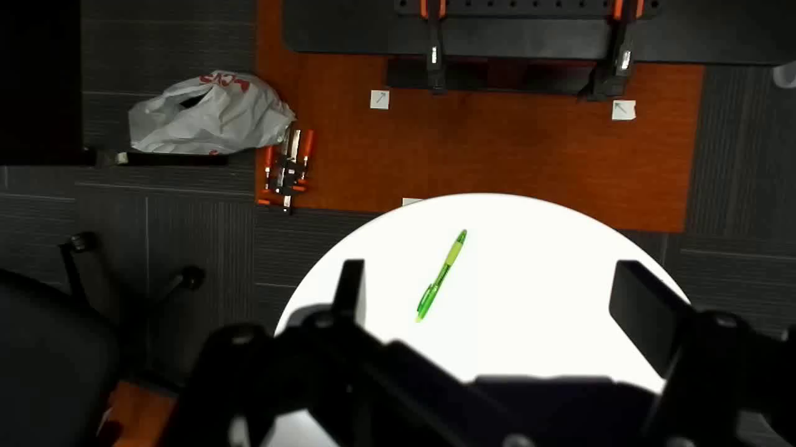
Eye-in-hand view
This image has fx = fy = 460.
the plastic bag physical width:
21.8 cm
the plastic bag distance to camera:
108.9 cm
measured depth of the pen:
59.4 cm
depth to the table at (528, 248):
57.5 cm
